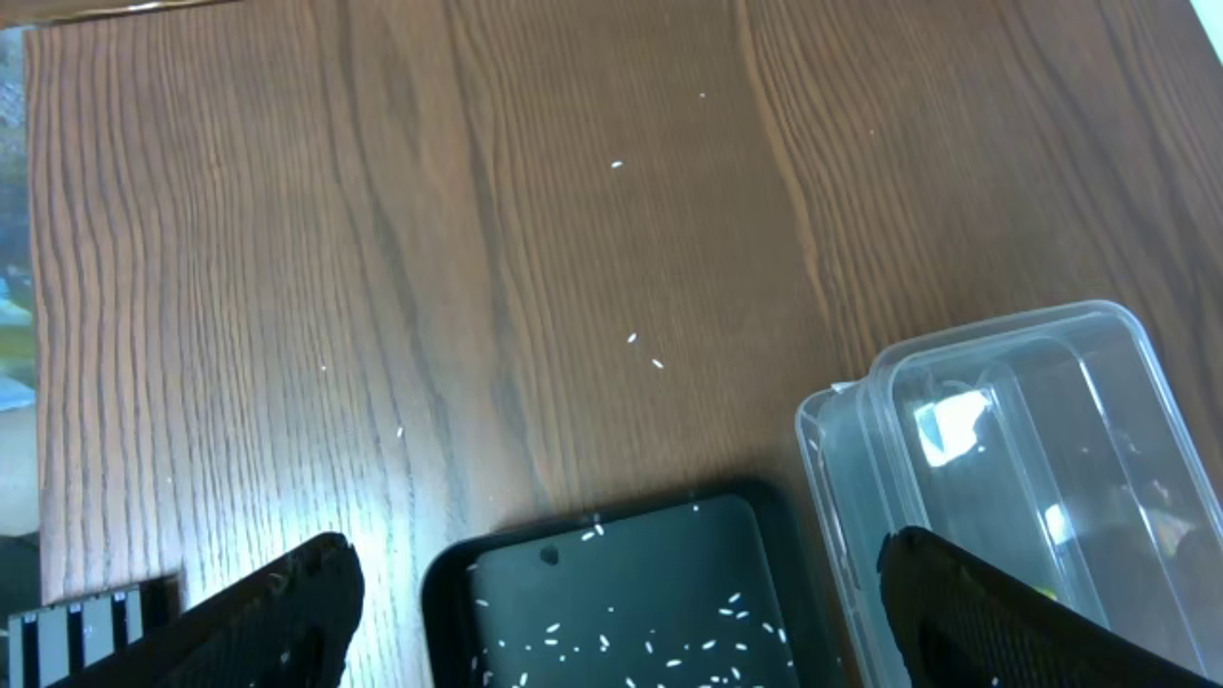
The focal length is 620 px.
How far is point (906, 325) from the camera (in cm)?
37.6
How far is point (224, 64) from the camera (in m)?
0.382
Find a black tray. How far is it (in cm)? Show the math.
Location: (579, 601)
Opposite edges: (423, 584), (811, 584)
Span in pixels = 811 - 423 = 388 px
True span ≈ 20.6 cm
Depth = focal length · true span / span in pixels = 620 · 20.6 / 388 = 32.9 cm
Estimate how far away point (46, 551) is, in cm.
31.2
